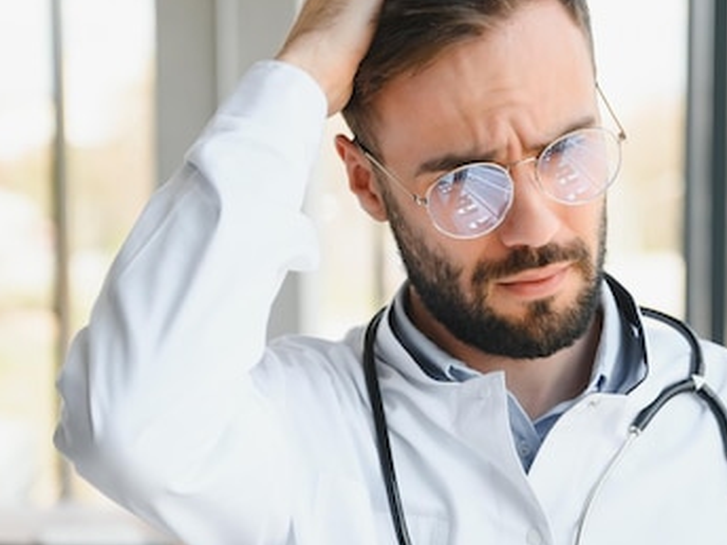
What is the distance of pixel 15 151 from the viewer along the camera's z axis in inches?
244

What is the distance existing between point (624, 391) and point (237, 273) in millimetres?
396

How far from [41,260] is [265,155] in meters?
5.15

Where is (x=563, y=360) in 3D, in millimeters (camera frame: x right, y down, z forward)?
(205, 90, 1345)

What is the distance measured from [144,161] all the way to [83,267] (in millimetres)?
577

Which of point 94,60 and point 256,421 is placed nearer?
point 256,421

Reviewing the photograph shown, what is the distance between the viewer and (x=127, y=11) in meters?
6.02

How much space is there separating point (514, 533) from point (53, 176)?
5.25m

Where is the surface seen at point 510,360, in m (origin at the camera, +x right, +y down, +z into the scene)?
(0.15, 0.09, 1.31)

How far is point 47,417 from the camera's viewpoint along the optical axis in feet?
20.6

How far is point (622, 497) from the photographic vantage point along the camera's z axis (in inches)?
48.1

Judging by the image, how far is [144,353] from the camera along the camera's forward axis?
113cm

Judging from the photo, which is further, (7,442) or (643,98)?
(7,442)

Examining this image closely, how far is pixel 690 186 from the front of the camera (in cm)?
419

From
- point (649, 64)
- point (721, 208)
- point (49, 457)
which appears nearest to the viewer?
point (721, 208)

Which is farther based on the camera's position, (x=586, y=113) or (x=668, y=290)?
(x=668, y=290)

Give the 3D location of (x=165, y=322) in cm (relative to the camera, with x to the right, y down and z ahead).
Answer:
(-17, 4, 114)

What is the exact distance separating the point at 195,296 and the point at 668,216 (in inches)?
177

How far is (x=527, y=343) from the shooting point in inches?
49.5

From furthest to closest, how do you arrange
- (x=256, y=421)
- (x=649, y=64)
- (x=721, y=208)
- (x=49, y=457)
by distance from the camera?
1. (x=49, y=457)
2. (x=649, y=64)
3. (x=721, y=208)
4. (x=256, y=421)

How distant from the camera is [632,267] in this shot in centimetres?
541

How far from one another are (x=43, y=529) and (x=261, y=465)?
2278 millimetres

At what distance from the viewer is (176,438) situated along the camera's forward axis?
1.13m
